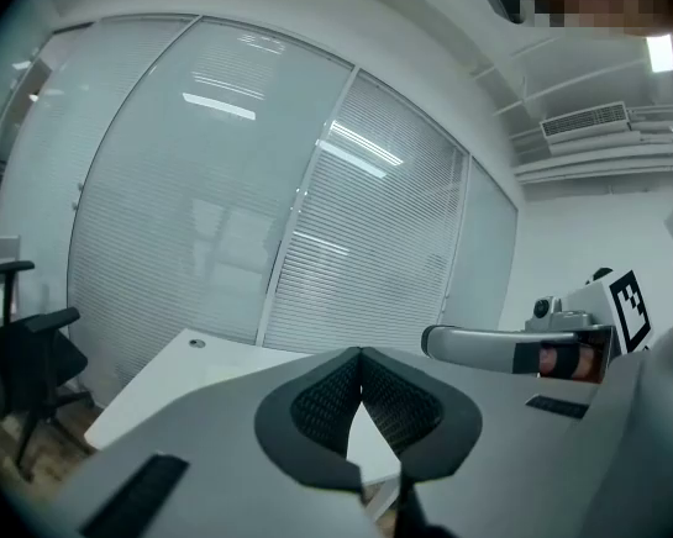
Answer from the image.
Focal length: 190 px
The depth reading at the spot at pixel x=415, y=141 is 96.1 cm.
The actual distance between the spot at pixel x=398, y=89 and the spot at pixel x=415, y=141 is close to 39.3 cm.
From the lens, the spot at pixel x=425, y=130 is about 98.0 cm away.
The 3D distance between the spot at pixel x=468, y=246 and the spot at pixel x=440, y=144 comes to 78.7 cm.
